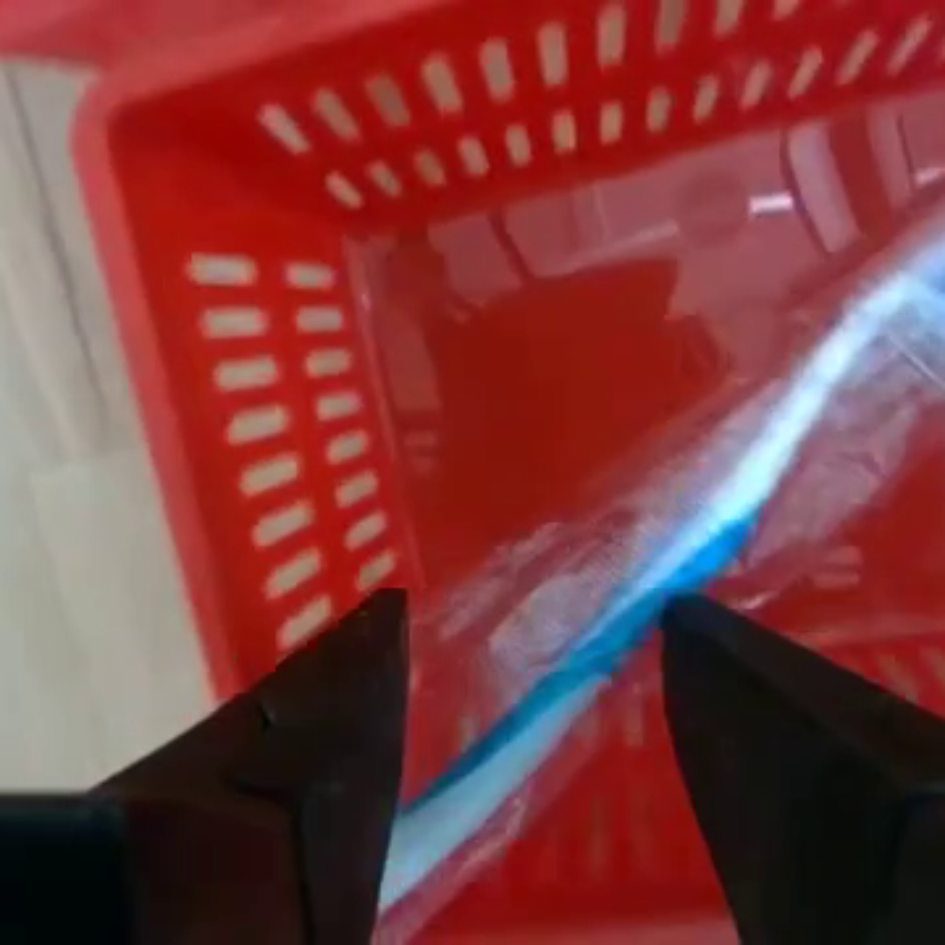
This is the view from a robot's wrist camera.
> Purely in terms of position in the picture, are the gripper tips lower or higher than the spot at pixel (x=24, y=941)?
higher
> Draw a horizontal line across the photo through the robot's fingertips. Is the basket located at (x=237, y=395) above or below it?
above
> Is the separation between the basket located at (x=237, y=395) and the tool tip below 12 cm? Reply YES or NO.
YES
